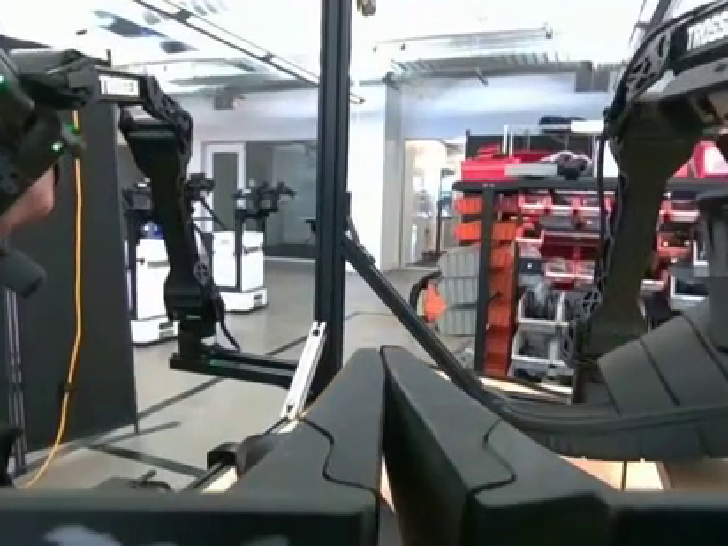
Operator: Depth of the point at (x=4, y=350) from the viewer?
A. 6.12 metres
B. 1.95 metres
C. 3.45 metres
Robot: B. 1.95 metres
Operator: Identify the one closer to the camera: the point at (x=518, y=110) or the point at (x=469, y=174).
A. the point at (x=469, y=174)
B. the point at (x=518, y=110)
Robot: A. the point at (x=469, y=174)
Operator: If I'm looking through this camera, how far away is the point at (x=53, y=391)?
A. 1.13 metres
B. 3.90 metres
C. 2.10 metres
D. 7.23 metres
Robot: C. 2.10 metres
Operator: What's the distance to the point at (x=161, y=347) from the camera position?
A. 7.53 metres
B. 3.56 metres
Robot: B. 3.56 metres
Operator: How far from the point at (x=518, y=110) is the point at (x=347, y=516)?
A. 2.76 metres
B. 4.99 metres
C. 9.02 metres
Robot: B. 4.99 metres
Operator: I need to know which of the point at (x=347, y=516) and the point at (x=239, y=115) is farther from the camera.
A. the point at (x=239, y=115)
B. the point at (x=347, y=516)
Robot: A. the point at (x=239, y=115)
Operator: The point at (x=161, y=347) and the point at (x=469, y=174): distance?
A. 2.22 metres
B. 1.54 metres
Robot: A. 2.22 metres
